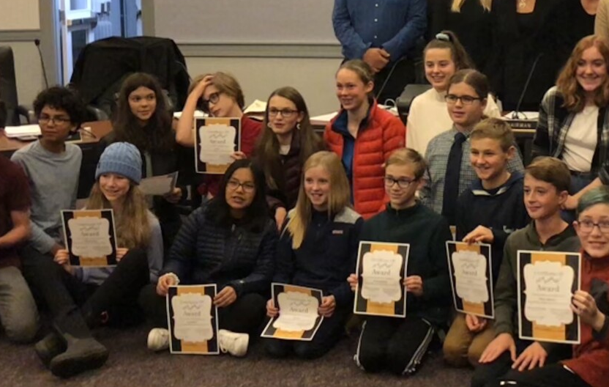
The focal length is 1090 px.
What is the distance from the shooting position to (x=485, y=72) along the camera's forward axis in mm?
5380

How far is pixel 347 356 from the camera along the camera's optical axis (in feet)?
13.5

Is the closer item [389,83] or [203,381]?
[203,381]

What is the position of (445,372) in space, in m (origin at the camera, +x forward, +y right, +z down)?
(3.91, 0.50, 0.64)

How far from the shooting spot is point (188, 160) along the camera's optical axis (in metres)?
5.23

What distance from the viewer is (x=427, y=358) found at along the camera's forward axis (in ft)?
13.3

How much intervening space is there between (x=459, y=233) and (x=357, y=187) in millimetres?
643

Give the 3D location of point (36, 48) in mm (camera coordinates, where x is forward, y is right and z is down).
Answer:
(9941, -2391, -1299)

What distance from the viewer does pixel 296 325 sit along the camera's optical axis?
13.5 feet

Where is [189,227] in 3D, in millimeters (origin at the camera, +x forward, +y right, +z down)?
(4411, -455, 135)

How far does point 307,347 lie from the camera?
409 centimetres

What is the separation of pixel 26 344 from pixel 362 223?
1.42 m

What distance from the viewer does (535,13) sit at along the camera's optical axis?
512 centimetres

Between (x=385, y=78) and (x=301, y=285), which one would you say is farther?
(x=385, y=78)

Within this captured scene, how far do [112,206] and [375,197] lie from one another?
108 cm

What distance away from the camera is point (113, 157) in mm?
4505

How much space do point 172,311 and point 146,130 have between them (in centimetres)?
120

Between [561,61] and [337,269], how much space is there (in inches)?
67.9

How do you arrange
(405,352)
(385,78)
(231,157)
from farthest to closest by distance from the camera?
1. (385,78)
2. (231,157)
3. (405,352)

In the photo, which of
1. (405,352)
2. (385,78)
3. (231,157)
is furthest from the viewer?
(385,78)

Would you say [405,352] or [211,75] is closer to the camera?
[405,352]

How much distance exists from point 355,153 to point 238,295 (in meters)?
0.80

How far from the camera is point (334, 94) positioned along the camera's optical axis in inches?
313
